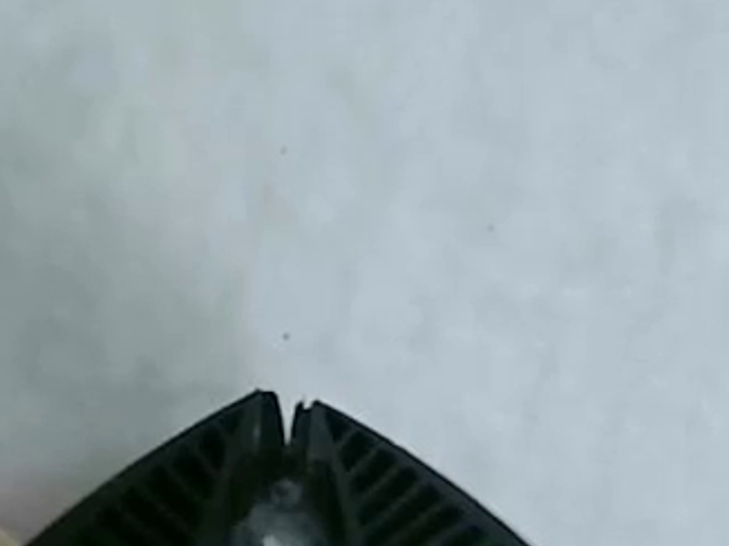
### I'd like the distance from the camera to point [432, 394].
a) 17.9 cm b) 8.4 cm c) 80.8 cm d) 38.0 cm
a)

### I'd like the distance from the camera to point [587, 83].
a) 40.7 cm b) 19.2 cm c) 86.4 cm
b)

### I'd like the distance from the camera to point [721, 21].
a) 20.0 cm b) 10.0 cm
a)

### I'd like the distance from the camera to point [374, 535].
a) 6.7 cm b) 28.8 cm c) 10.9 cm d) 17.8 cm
c)

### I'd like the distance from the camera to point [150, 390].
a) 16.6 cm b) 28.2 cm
a)

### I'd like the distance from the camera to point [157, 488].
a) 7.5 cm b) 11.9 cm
b)

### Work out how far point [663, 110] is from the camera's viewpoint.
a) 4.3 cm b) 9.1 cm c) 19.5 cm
c)

